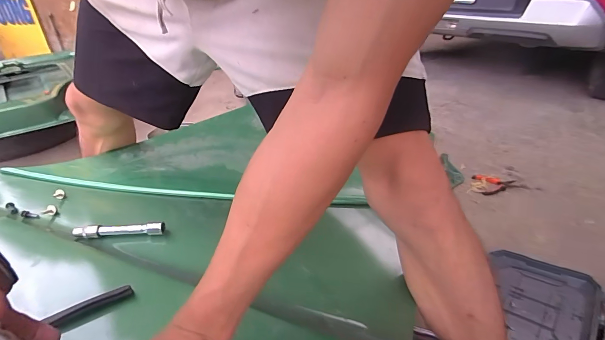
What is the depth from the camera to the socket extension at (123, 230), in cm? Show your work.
Opposite edges: (71, 232), (165, 227)
Real size across the line of sight ~ 15.1 cm
Size in the image = sqrt((165 - 71)**2 + (232 - 227)**2) = 94 px
Focal length ~ 320 px
Depth = focal length * real size / size in the image = 320 * 15.1 / 94 = 51.4 cm
